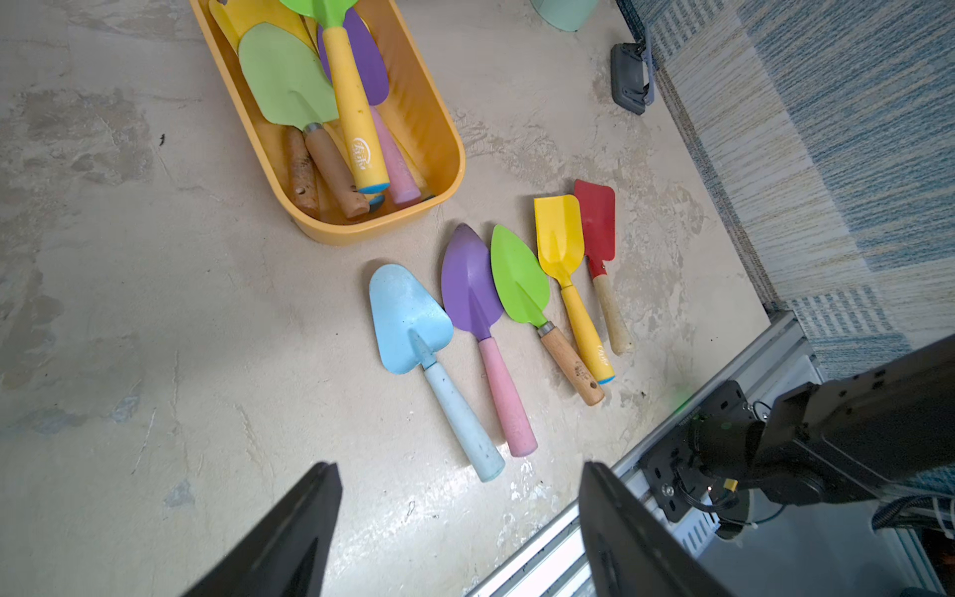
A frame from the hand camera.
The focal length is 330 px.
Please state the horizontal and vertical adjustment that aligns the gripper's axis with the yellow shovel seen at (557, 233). right: 4.3 in / down: 1.2 in
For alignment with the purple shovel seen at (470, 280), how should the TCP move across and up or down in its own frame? right: 0.3 in / down: 2.2 in
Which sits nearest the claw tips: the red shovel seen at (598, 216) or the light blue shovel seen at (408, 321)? the light blue shovel
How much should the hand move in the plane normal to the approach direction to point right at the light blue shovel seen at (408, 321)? left: 1.9 in / down: 2.9 in
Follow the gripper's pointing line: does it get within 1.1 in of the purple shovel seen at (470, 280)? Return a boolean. false
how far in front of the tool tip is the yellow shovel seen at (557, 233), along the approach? around 12.0 in
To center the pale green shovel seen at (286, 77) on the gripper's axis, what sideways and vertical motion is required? left: 5.9 in / up: 4.4 in
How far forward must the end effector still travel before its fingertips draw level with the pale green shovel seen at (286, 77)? around 10.7 in
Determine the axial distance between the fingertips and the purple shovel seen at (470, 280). around 9.5 in
